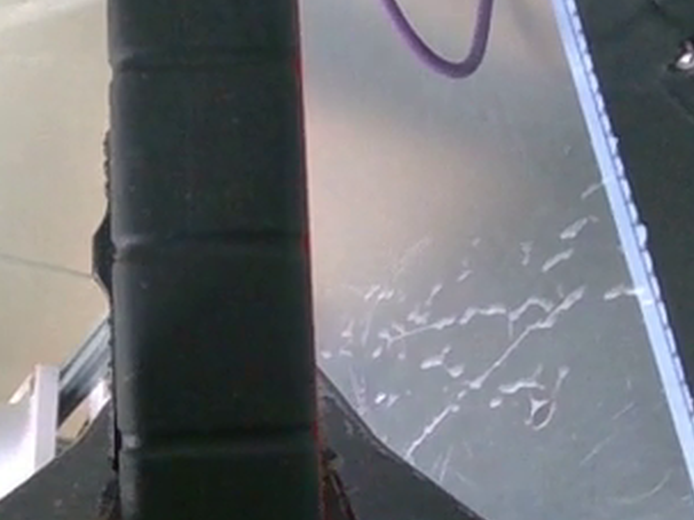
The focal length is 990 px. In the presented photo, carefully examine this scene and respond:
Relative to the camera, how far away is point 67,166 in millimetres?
1460

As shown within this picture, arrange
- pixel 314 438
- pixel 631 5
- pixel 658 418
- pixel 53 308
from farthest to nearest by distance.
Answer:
pixel 53 308
pixel 631 5
pixel 658 418
pixel 314 438

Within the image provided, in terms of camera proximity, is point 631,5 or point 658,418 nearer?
point 658,418

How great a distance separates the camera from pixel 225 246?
8.0cm

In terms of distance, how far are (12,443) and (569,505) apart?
648 mm

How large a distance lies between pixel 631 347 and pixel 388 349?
0.159 m

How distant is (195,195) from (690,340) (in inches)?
12.15

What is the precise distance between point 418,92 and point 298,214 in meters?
0.474

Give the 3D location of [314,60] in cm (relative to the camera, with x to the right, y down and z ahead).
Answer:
(-2.3, -13.3, 66.2)

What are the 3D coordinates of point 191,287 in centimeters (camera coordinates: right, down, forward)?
(-1.3, 0.2, 8.0)

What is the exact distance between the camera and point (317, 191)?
62.0cm

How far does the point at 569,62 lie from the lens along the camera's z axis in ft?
1.462

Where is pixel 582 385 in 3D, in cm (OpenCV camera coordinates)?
(9.1, 4.9, 39.9)

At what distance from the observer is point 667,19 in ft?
1.296

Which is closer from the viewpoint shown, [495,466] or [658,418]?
[658,418]

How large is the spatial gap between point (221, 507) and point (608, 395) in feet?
1.077

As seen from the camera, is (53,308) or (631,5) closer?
(631,5)

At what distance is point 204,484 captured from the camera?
0.079 metres

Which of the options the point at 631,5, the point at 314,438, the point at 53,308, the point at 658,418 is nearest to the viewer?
the point at 314,438

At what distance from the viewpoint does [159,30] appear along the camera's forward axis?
8.0 cm

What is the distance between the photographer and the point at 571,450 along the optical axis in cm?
39.7

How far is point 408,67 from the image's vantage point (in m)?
0.557

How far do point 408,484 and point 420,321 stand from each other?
402mm
